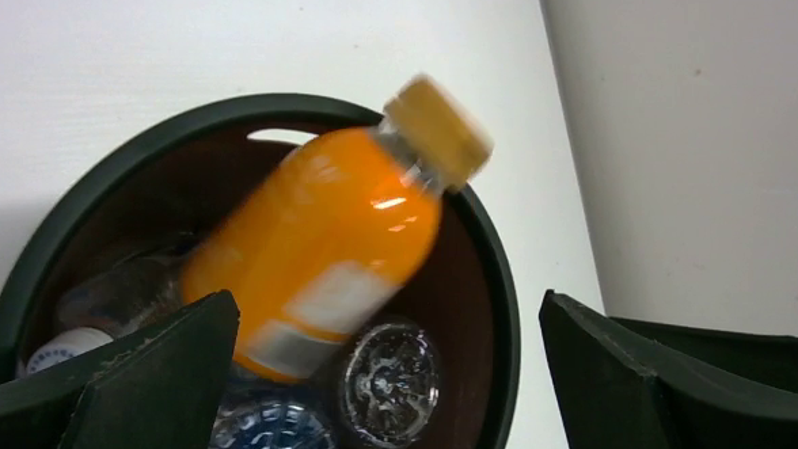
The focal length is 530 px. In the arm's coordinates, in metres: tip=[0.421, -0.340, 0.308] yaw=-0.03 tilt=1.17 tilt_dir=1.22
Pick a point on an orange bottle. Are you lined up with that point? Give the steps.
Orange bottle: at (318, 244)
Spot straight below the gripper: (301, 313)
Error right in the picture ≈ -0.001 m
Error up in the picture ≈ 0.023 m
Picture right, in the arm's axes = (cos(yaw), sin(yaw)) = (cos(-0.03), sin(-0.03)) = (1.000, -0.030)
Picture up, in the arm's axes = (-sin(yaw), cos(yaw)) = (0.030, 1.000)
Move = error right · picture right + error up · picture up = -0.001 · (1.000, -0.030) + 0.023 · (0.030, 1.000) = (0.000, 0.023) m
Target = tip + move = (0.421, -0.340) + (0.000, 0.023) = (0.421, -0.317) m
Length of the move = √(0.000² + 0.023²) = 0.023 m
Lined up (within 0.02 m)? 0.023 ≥ 0.02, so no
